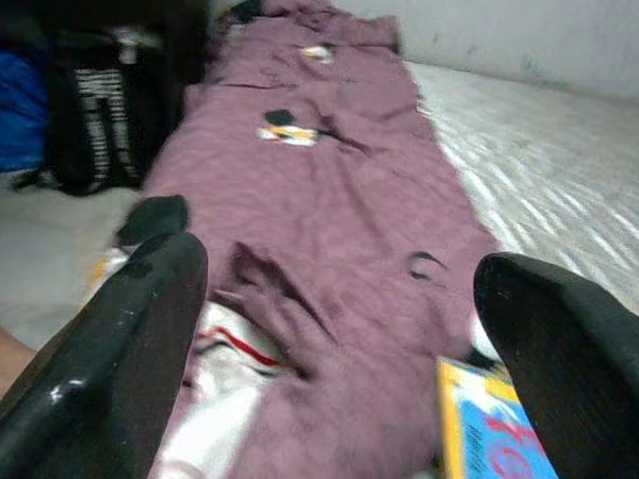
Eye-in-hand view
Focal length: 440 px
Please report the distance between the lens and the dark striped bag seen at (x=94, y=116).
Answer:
approximately 1039 mm
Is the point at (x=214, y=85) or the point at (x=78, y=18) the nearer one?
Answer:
the point at (x=214, y=85)
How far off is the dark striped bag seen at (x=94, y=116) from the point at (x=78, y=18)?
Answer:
approximately 213 mm
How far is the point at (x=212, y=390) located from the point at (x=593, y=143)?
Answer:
approximately 1009 mm
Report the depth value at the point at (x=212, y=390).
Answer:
approximately 247 mm
